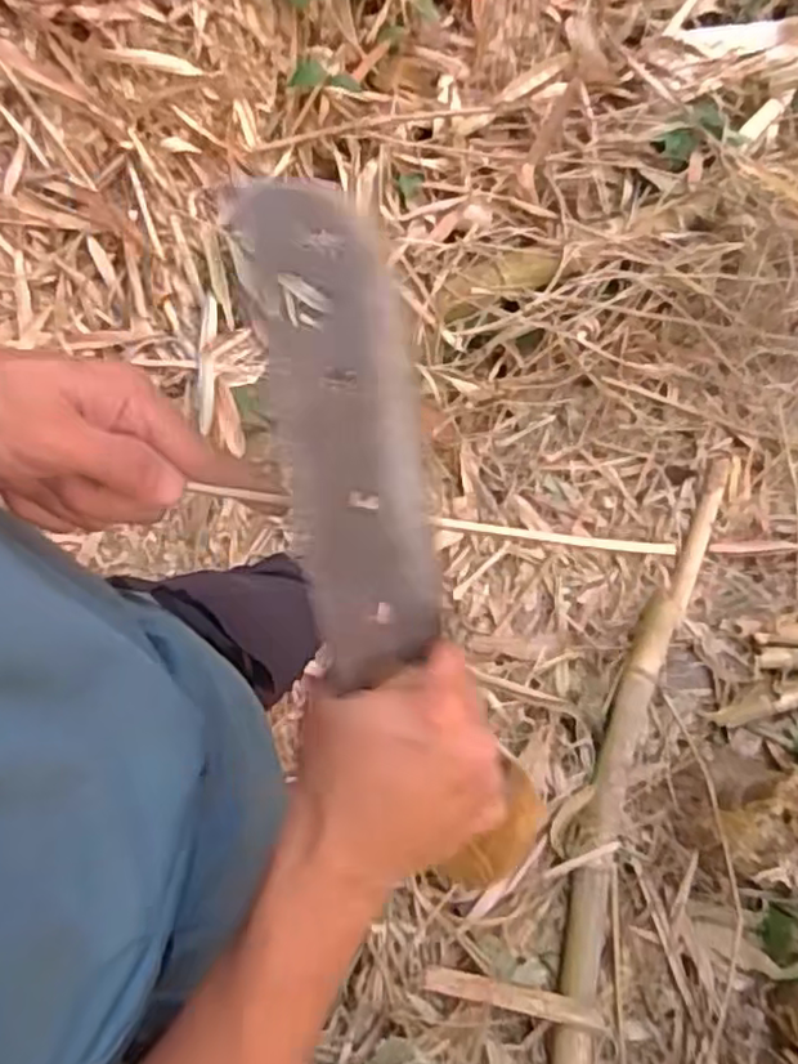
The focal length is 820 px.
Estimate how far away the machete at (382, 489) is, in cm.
37.2
